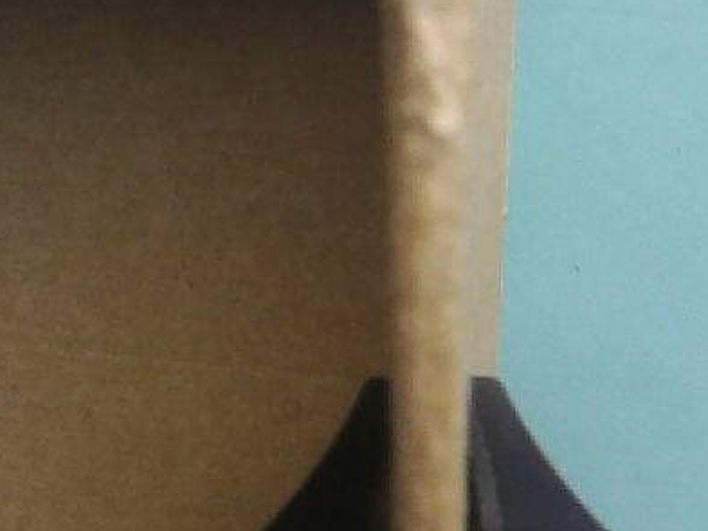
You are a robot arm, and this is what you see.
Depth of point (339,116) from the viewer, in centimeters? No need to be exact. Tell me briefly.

The distance between the lens and point (339,116) is 19 cm.

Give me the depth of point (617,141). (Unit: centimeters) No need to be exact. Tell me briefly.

Looking through the camera, point (617,141) is about 47 cm away.

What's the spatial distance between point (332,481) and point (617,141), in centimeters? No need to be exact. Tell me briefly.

distance from point (332,481) to point (617,141) is roughly 41 cm

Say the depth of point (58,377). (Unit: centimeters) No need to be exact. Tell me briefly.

Point (58,377) has a depth from the camera of 21 cm.

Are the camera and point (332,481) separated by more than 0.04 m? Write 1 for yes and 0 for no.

1

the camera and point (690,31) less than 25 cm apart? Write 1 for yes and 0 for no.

0

